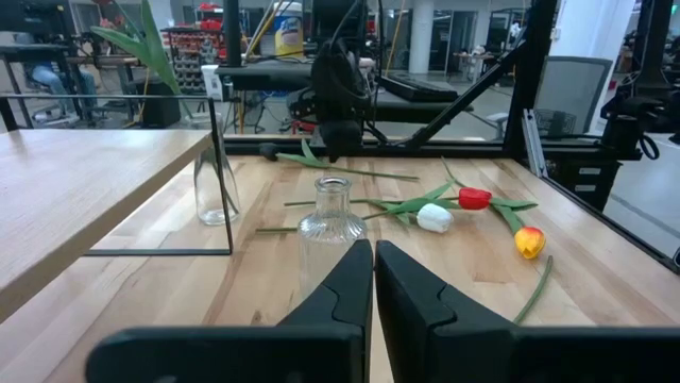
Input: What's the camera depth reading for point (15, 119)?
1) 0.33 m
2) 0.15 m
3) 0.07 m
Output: 1
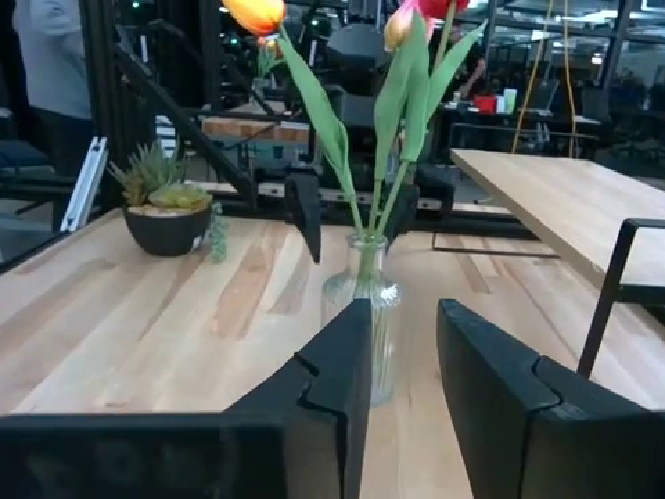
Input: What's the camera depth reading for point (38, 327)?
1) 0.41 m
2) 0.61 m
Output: 1
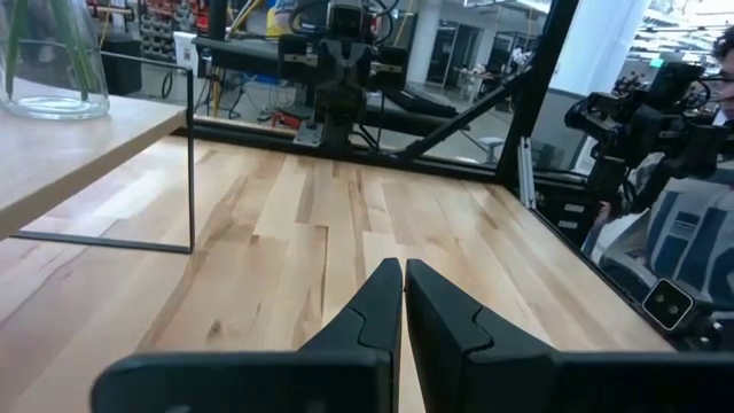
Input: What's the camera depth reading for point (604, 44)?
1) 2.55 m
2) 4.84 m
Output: 1
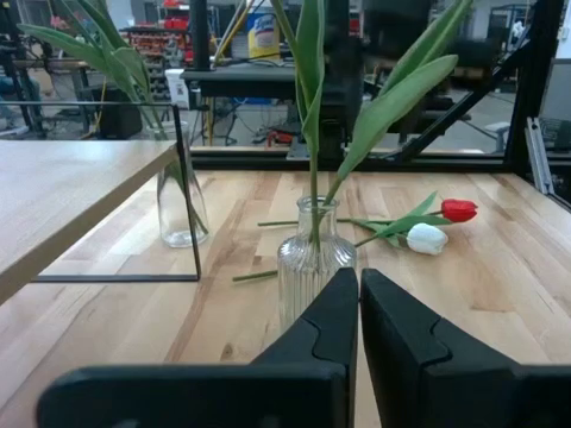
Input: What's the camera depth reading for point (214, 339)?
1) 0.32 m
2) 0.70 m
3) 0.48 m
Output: 1
